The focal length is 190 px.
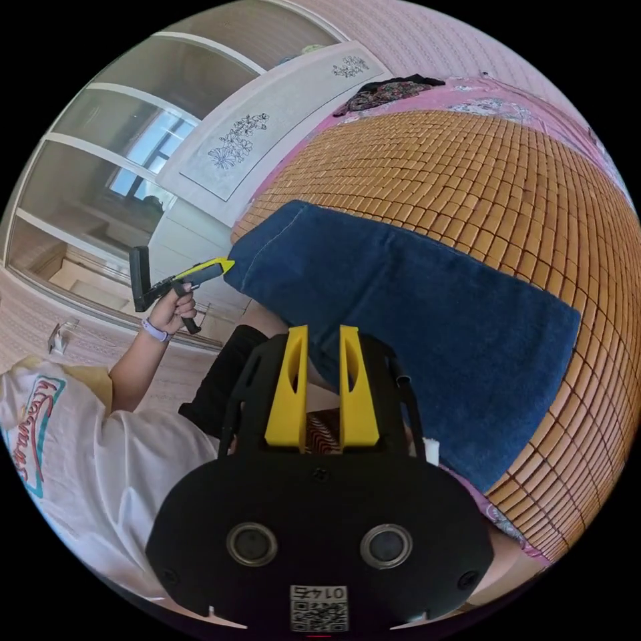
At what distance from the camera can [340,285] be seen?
0.302m

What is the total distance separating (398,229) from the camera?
0.269 m

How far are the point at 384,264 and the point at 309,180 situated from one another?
0.519 metres

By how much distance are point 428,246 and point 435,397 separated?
7.94 inches

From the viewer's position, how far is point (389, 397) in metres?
0.071

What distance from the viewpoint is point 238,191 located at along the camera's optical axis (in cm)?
88.0

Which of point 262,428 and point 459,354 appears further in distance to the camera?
point 459,354

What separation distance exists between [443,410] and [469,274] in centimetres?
16.6

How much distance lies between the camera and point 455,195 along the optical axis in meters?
0.243

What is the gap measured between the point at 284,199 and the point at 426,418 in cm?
76.6

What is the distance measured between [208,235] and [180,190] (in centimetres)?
36.6

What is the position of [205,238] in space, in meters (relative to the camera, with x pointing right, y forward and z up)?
(-0.775, 1.035, 0.595)

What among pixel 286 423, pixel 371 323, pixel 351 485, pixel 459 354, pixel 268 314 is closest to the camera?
pixel 351 485

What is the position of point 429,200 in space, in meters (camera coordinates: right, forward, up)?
(0.200, 0.270, 0.236)

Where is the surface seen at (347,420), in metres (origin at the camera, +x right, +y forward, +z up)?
(0.009, 0.064, -0.035)

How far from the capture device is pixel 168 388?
92.7 cm

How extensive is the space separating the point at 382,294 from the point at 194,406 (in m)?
0.397

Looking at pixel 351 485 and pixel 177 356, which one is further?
pixel 177 356

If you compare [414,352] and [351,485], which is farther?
[414,352]

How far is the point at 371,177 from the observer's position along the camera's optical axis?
1.220 ft

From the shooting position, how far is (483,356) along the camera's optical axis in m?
0.158

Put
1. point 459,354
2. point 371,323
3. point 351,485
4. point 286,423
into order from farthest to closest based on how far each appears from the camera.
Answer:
point 371,323 > point 459,354 > point 286,423 > point 351,485

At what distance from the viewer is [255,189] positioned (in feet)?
3.007
